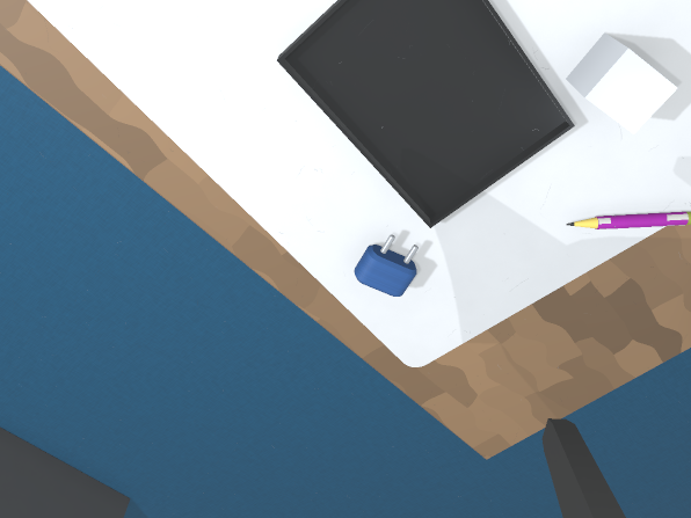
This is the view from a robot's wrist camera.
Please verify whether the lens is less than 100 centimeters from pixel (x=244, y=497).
no
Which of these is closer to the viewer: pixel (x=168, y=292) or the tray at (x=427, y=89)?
The nearer one is the tray at (x=427, y=89).
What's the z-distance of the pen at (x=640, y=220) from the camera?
About 41.6 centimeters.
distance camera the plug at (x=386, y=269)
Approximately 42.6 centimeters.
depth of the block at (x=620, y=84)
Maybe 33.7 centimeters.
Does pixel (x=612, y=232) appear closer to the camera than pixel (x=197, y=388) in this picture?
yes
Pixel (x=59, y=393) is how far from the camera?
That's 183.2 centimeters.
